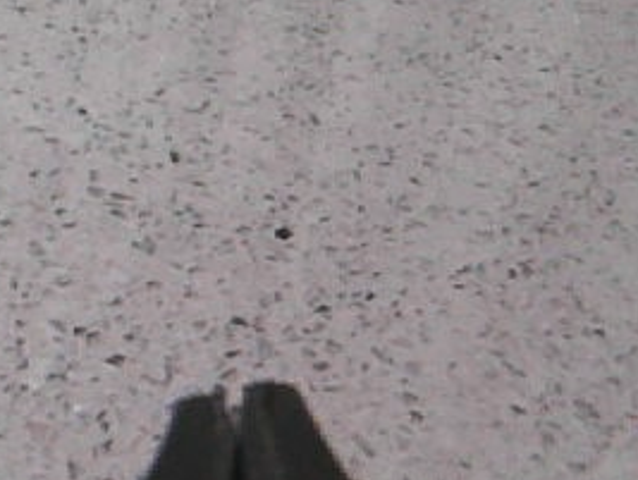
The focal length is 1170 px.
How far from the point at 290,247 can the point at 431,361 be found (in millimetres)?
33

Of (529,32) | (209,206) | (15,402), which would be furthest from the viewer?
(529,32)

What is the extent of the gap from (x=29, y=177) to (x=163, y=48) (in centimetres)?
5.4

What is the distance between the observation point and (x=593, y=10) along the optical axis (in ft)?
0.994

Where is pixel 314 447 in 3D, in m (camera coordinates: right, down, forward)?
(0.000, 0.017, 0.101)

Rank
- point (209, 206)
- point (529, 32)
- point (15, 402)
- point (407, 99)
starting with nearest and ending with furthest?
1. point (15, 402)
2. point (209, 206)
3. point (407, 99)
4. point (529, 32)

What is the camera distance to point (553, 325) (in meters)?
0.207

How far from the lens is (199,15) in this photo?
0.861 feet

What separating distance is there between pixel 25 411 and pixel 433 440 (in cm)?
6.1

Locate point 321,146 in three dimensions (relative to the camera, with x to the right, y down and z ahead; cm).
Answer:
(0.0, -1.9, 23.3)

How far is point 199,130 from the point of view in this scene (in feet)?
0.752

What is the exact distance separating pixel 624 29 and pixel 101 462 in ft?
0.628

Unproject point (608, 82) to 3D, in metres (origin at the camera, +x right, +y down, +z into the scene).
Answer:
(0.067, -0.037, 0.276)

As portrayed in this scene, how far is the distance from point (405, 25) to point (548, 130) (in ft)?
0.150

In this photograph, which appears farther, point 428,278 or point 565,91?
point 565,91

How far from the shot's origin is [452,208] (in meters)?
0.226

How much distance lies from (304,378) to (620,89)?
12.8 cm

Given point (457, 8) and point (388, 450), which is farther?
point (457, 8)

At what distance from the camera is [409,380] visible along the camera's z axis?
19.0cm

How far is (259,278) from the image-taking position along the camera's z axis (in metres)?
0.201

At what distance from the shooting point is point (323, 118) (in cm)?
24.1

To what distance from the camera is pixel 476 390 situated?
191mm

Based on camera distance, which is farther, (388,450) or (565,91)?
(565,91)
